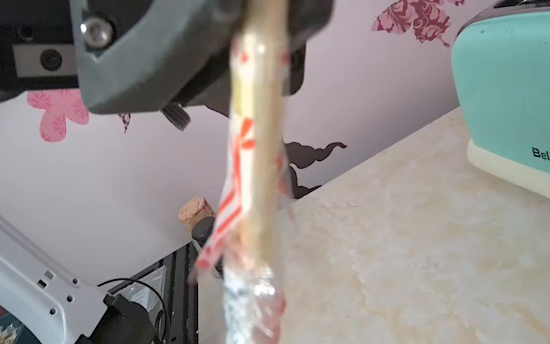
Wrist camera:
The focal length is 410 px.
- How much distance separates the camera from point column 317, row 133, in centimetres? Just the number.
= 73.3
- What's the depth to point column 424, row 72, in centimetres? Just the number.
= 72.4
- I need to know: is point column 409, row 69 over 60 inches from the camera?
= No.
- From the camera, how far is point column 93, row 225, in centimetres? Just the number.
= 72.7
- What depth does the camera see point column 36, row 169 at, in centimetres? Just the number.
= 67.0
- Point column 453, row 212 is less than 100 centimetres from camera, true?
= Yes.
